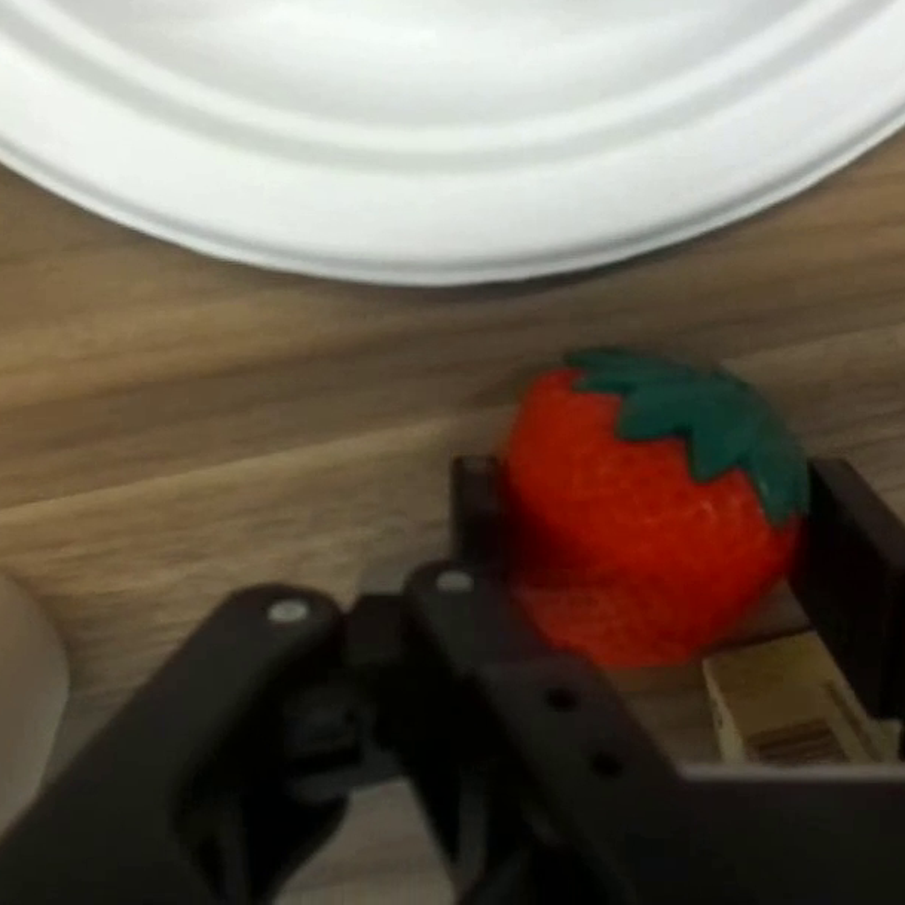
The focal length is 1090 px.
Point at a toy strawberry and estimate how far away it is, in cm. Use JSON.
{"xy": [648, 528], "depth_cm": 14.4}
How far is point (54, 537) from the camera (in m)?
0.18
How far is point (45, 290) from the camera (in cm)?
17.3
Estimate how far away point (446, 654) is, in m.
0.11
